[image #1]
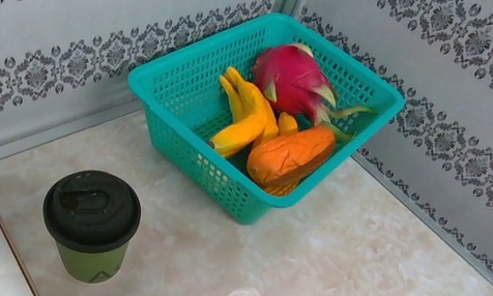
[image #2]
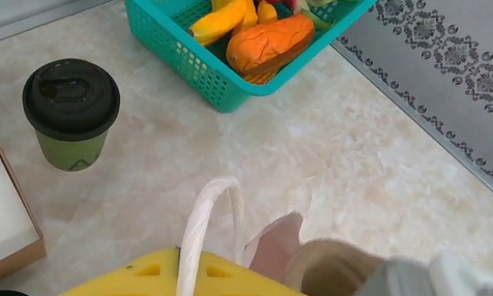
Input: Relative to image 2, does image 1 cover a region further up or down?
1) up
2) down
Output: 1
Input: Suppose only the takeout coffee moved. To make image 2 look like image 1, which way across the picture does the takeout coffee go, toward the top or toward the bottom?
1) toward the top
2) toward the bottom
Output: 2
